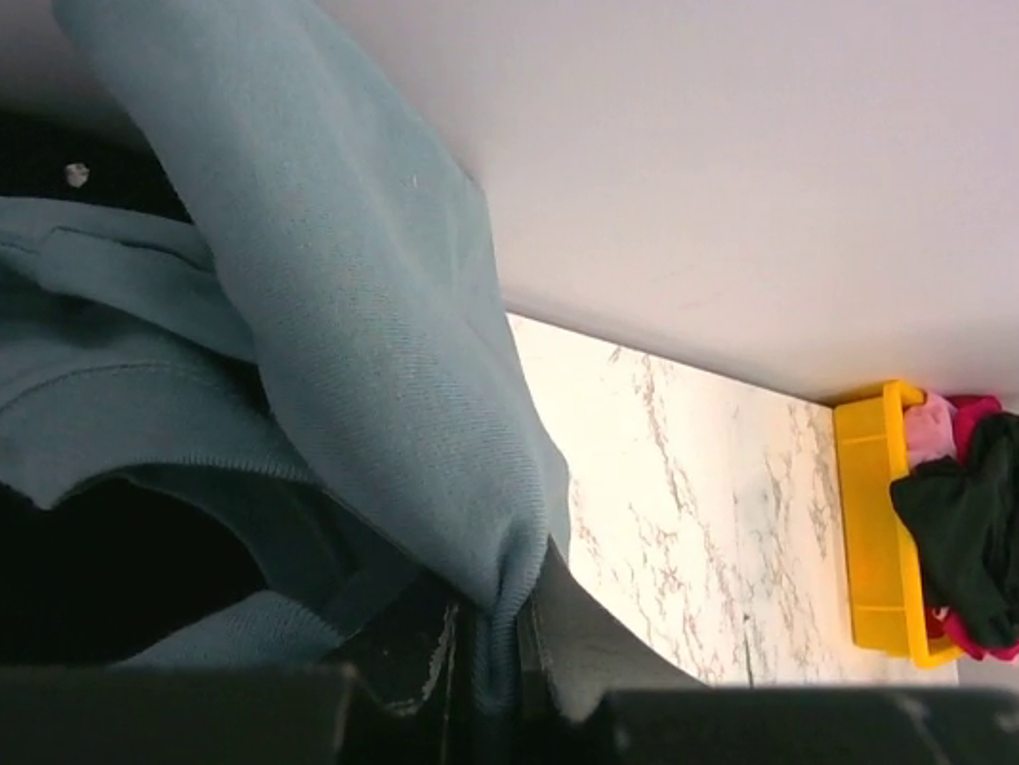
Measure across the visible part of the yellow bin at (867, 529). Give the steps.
Physical size ≈ 22.9 cm
Edge pixels: (872, 393), (907, 658)
Size in the image = √((907 - 872)² + (658 - 393)²) = 267 px
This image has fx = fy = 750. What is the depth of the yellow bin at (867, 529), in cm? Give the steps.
Distance from the camera = focal length · physical size / size in the image = 750 · 22.9 / 267 = 64.3 cm
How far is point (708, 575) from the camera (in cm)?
50.3
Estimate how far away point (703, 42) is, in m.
0.199
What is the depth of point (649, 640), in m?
0.445
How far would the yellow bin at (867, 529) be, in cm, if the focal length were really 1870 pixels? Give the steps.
Distance from the camera = focal length · physical size / size in the image = 1870 · 22.9 / 267 = 160.4 cm
